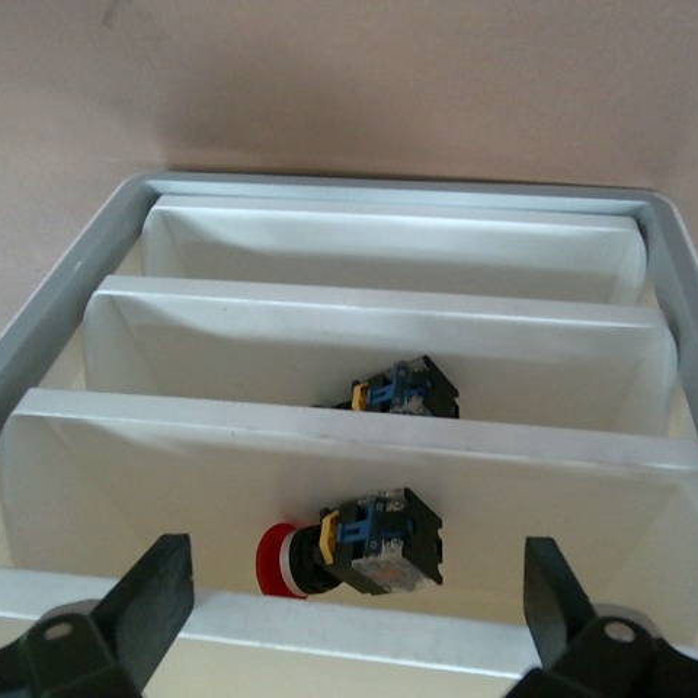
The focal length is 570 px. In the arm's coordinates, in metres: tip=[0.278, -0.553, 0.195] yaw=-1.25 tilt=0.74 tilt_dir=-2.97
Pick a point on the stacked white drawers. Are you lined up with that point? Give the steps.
Stacked white drawers: pixel (359, 436)
Spot straight below the gripper: (358, 568)
Error right in the picture ≈ -0.008 m
Error up in the picture ≈ -0.004 m
Picture right, in the arm's axes = (cos(yaw), sin(yaw)) = (cos(-1.25), sin(-1.25)) = (0.315, -0.949)
Picture up, in the arm's axes = (-sin(yaw), cos(yaw)) = (0.949, 0.315)
Move = error right × picture right + error up × picture up = -0.008 × (0.315, -0.949) + (-0.004) × (0.949, 0.315) = (-0.006, 0.006) m
New position = tip + move = (0.278, -0.553) + (-0.006, 0.006) = (0.272, -0.547) m
Length of the move = √((-0.006)² + 0.006²) = 0.008 m
Lined up (within 0.02 m)? 0.008 < 0.02, so yes
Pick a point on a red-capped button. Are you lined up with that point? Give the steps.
Red-capped button: pixel (345, 541)
Spot straight below the gripper: (358, 568)
Error right in the picture ≈ -0.015 m
Error up in the picture ≈ -0.058 m (measured in the arm's xy plane; from this camera angle, the point appears above the landing spot)
Picture right, in the arm's axes = (cos(yaw), sin(yaw)) = (cos(-1.25), sin(-1.25)) = (0.315, -0.949)
Picture up, in the arm's axes = (-sin(yaw), cos(yaw)) = (0.949, 0.315)
Move = error right × picture right + error up × picture up = -0.015 × (0.315, -0.949) + (-0.058) × (0.949, 0.315) = (-0.060, -0.004) m
New position = tip + move = (0.278, -0.553) + (-0.060, -0.004) = (0.218, -0.557) m
Length of the move = √((-0.060)² + (-0.004)²) = 0.060 m
Lined up (within 0.02 m)? 0.060 ≥ 0.02, so no
